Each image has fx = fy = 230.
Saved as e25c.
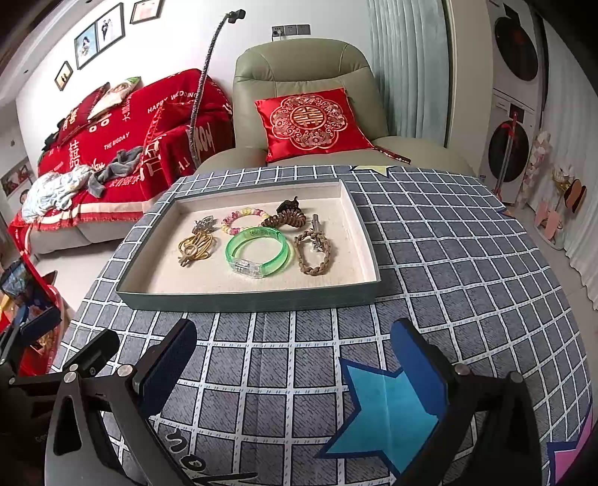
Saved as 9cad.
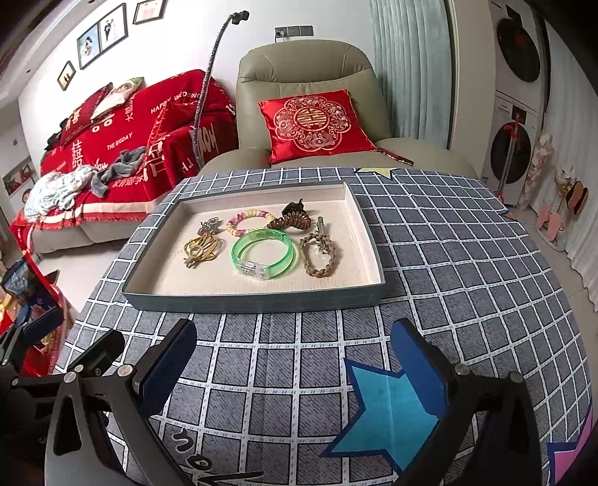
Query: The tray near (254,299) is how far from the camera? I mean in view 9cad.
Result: About 20.3 centimeters
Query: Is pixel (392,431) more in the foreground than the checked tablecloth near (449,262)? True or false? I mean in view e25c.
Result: True
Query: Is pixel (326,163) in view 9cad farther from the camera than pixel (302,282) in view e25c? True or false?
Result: True
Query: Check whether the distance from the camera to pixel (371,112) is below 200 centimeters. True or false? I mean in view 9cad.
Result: True
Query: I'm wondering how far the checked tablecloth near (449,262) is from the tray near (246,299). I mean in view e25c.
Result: About 24.2 centimeters
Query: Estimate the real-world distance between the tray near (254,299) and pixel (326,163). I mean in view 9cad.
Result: About 65.8 centimeters
